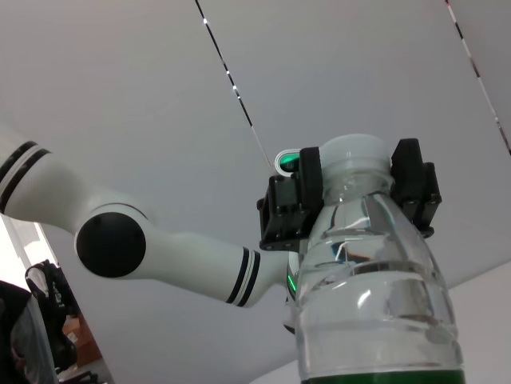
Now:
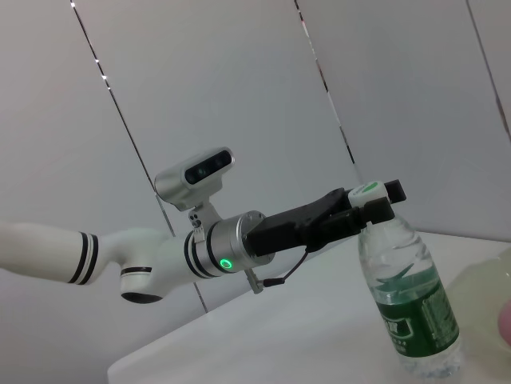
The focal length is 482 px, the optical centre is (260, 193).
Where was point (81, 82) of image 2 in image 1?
[214, 103]
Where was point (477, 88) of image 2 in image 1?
out of view
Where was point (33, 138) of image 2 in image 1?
[171, 161]
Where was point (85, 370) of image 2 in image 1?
out of view
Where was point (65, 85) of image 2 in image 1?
[200, 107]
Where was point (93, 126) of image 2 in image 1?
[226, 146]
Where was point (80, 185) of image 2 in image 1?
[214, 205]
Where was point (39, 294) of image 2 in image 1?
[179, 313]
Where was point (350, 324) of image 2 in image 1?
out of view
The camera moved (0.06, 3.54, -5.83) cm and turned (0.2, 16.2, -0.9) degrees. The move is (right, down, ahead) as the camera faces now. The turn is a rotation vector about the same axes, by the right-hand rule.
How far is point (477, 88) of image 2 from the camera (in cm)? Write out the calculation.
In image 1: out of view, so can't triangulate
Depth by eye ≈ 66.2 cm
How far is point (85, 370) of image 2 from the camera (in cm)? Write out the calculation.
In image 1: out of view, so can't triangulate
Depth by eye ≈ 86.0 cm
